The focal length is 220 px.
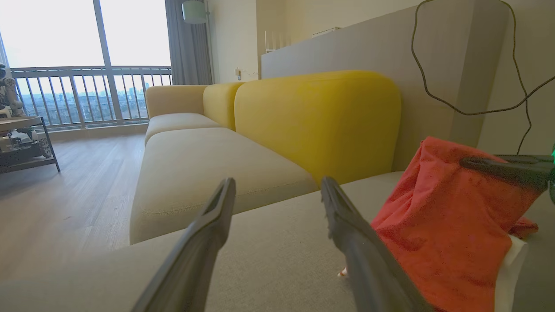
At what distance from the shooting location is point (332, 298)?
0.243 metres

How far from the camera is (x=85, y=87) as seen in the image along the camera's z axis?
307.7cm

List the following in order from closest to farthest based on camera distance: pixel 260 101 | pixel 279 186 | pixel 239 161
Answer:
1. pixel 279 186
2. pixel 239 161
3. pixel 260 101

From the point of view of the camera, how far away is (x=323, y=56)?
1164mm

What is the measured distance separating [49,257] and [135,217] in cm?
68.3

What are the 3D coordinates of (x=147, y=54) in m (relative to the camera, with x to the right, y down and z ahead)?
(-1.993, -1.562, 3.328)

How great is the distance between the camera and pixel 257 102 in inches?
48.64

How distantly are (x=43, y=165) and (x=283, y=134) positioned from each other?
2203 mm

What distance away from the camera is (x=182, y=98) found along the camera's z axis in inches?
103.80

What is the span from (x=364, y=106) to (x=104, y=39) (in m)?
3.932

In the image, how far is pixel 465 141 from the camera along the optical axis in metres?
0.721

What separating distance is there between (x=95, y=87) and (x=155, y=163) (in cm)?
336.2

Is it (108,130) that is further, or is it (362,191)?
(108,130)

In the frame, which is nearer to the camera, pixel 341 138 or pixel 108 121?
pixel 341 138

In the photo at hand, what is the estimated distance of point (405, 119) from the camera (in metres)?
0.797

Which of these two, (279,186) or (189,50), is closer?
(279,186)

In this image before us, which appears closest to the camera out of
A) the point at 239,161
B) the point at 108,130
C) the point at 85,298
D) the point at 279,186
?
the point at 85,298

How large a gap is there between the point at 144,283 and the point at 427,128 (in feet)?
2.848

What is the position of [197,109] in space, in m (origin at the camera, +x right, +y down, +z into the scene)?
(-0.994, -0.574, 2.701)

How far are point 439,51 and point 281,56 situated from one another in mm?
1081

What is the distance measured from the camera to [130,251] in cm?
33.9

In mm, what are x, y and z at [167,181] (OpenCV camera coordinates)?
(-338, 77, 656)

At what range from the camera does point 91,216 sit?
110.9cm
